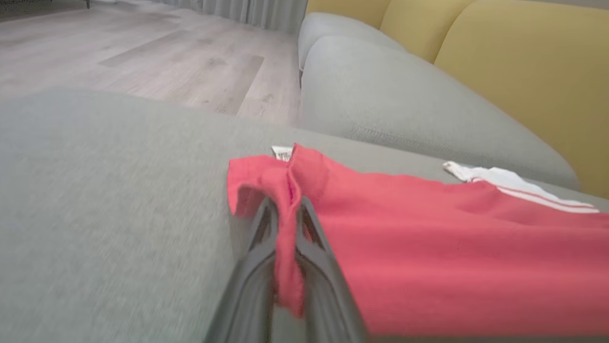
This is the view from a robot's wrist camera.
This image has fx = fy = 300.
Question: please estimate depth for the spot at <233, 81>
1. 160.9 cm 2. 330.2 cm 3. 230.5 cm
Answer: 1

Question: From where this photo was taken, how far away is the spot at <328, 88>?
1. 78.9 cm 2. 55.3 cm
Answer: 1

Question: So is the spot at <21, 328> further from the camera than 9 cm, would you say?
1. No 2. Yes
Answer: 2

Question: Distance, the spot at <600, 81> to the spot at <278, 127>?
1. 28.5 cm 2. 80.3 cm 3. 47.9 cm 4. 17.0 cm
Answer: 2

